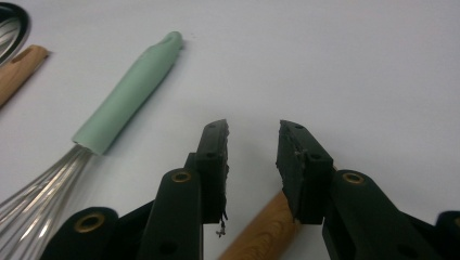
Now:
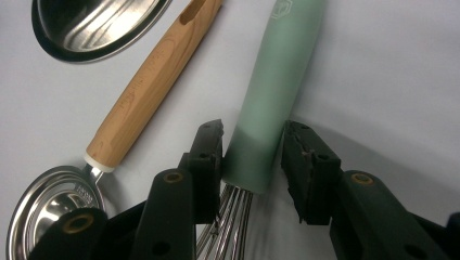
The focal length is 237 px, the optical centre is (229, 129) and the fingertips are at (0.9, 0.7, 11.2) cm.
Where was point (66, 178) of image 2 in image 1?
out of view
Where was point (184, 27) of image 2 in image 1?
[13, 65]
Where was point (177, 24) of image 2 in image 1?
[8, 63]
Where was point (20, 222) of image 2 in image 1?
out of view
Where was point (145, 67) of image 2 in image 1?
out of view
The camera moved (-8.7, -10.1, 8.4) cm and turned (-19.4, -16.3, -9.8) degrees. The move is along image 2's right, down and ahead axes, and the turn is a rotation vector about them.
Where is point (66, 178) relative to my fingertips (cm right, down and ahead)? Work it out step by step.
Match in image 1: out of view, so can't triangulate
Estimated depth: about 14.1 cm
Right of the camera = (x - centre x) * depth / focal length = (66 - 229) * 14.1 / 237 = -9.7 cm
Down from the camera = (y - centre y) * depth / focal length = (178 - 129) * 14.1 / 237 = 2.9 cm
Offset = (right, down, depth) - fingertips = (-9.7, 2.9, 14.1) - (0.9, 0.7, 11.2) = (-10.6, 2.2, 2.9) cm
Between the fingers? no
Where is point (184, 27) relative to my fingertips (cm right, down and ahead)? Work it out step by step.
Match in image 1: (13, 65)
Lens distortion: small
Without the rotation = (13, 65) rotated by (19.4, 16.3, 9.8) degrees = (108, -42)
Parallax in x = 108 - 184 = -76 px
Pixels from centre = 108 - 229 = -121 px
Depth = (focal length * move right - pixels from centre * move ahead) / parallax = (237 * (-8.7) - (-121) * 8.4) / (-76) = (-2061.9 - (-1016.4)) / (-76) = -1045.5 / (-76) = 13.8 cm
Right of the camera = (x - centre x) * depth / focal length = (184 - 229) * 13.8 / 237 = -2.6 cm
Down from the camera = (y - centre y) * depth / focal length = (27 - 129) * 13.8 / 237 = -5.9 cm
Offset = (right, down, depth) - fingertips = (-2.6, -5.9, 13.8) - (0.9, 0.7, 11.2) = (-3.5, -6.6, 2.6) cm
Between the fingers? no
